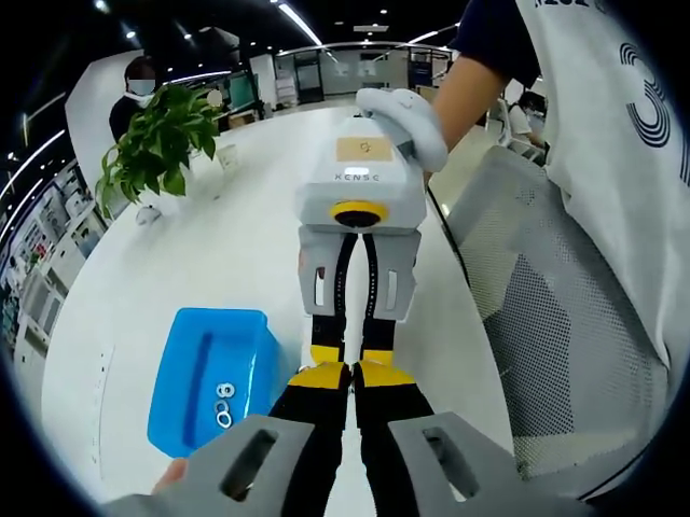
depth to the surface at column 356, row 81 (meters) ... 4.859
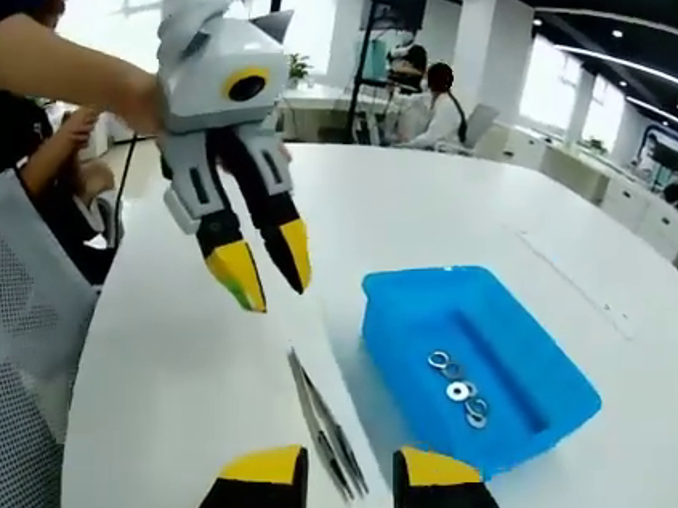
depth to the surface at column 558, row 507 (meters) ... 0.141
